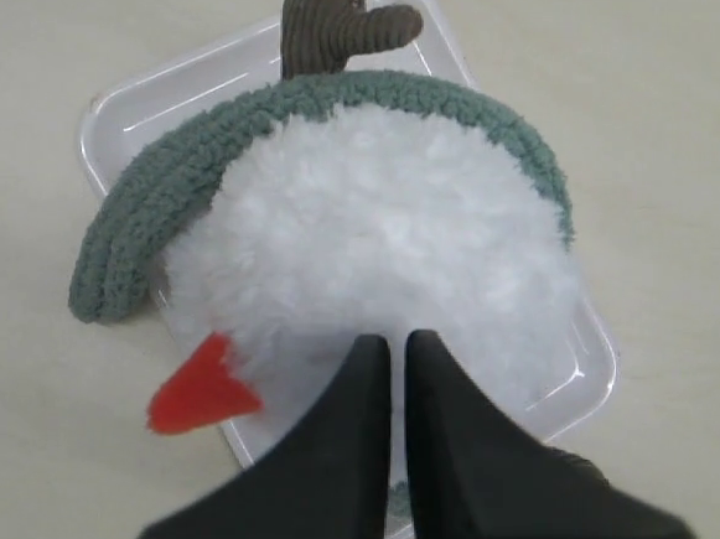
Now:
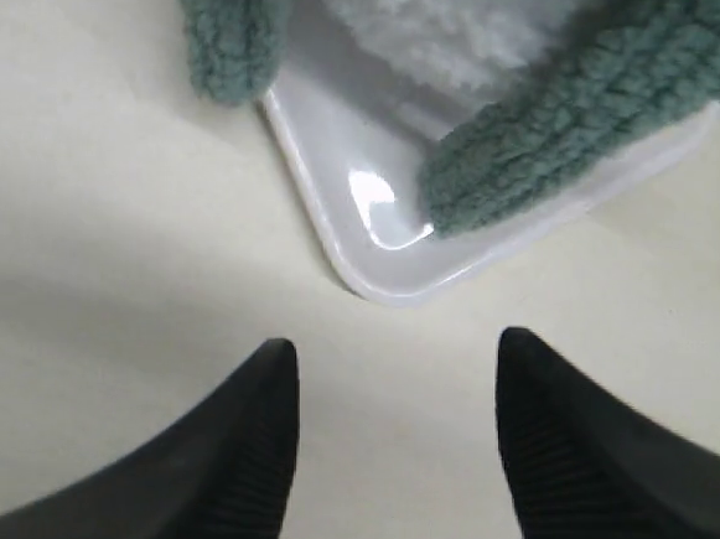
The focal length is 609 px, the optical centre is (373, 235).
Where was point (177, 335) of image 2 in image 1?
out of view
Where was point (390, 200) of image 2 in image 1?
hidden
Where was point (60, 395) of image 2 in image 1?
out of view
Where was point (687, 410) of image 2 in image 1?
out of view
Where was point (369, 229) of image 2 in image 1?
hidden
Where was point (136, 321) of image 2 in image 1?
out of view
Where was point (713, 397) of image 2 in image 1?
out of view
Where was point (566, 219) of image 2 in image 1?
hidden
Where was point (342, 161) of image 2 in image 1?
hidden
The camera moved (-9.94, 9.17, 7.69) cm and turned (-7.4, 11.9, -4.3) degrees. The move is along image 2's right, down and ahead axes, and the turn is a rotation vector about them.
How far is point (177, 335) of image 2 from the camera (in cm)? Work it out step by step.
Same point in image 1: out of view, so can't triangulate
Estimated depth ≈ 20.7 cm
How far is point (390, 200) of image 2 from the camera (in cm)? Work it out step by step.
Same point in image 1: hidden, so can't triangulate
Estimated depth ≈ 23.1 cm
